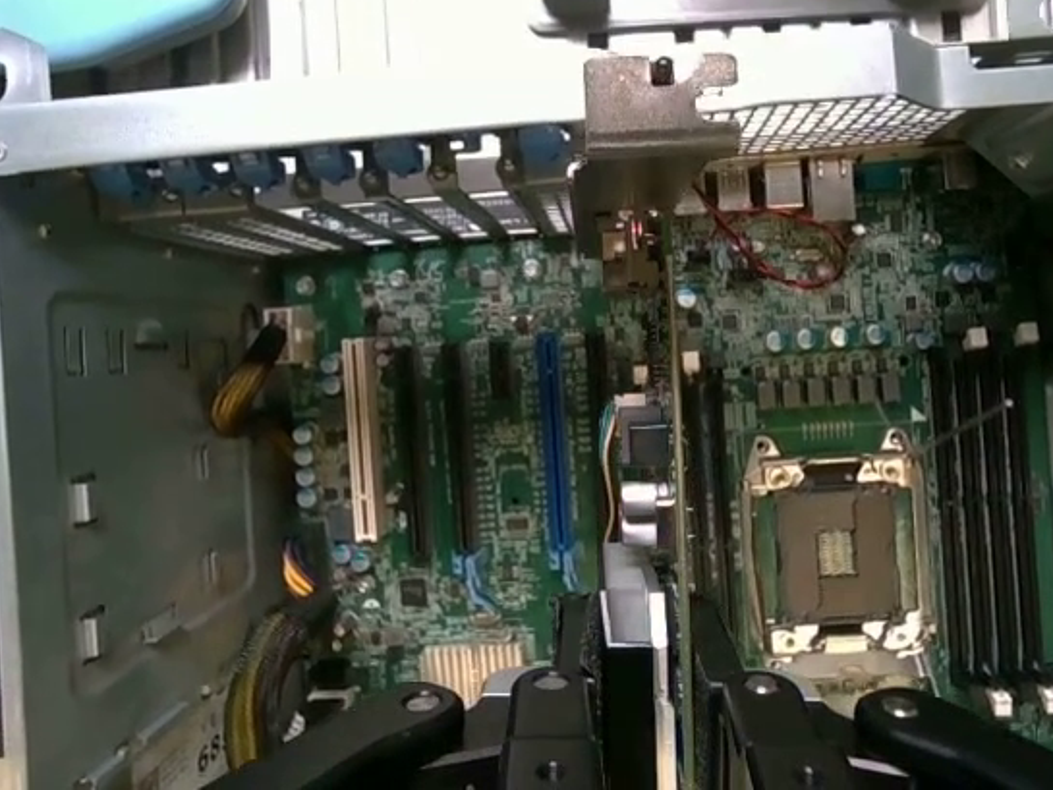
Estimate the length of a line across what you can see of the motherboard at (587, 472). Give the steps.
True span ≈ 31.7 cm
Endpoints: (297, 485), (1044, 452)
Span in pixels = sqrt((1044 - 297)^2 + (485 - 452)^2) = 748 px
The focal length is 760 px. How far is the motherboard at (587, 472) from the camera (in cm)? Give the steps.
Distance = focal length * true span / span in pixels = 760 * 31.7 / 748 = 32.2 cm
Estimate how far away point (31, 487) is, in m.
0.20
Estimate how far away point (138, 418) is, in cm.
24.2
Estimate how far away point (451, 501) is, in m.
0.33
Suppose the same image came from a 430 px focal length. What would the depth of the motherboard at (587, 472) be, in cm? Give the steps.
Distance = focal length * true span / span in pixels = 430 * 31.7 / 748 = 18.2 cm
